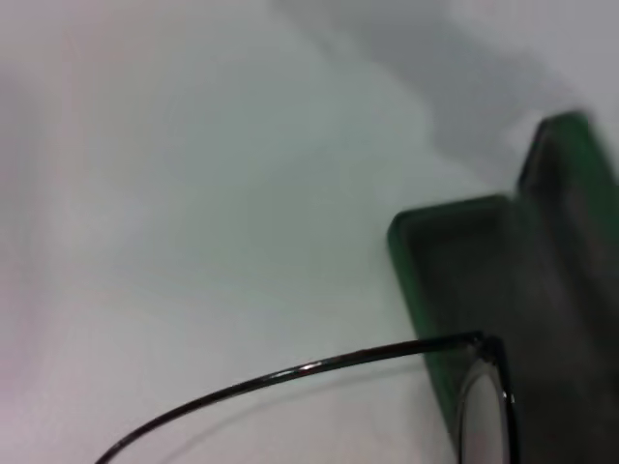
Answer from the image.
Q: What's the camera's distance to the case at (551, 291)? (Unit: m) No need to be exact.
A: 0.26 m
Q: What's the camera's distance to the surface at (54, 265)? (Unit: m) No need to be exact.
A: 0.24 m
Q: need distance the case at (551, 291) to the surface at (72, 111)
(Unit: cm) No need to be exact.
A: 23 cm
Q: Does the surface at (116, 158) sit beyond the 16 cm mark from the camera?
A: yes
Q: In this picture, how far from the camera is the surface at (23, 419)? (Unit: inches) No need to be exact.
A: 9 in
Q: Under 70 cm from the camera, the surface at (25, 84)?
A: yes
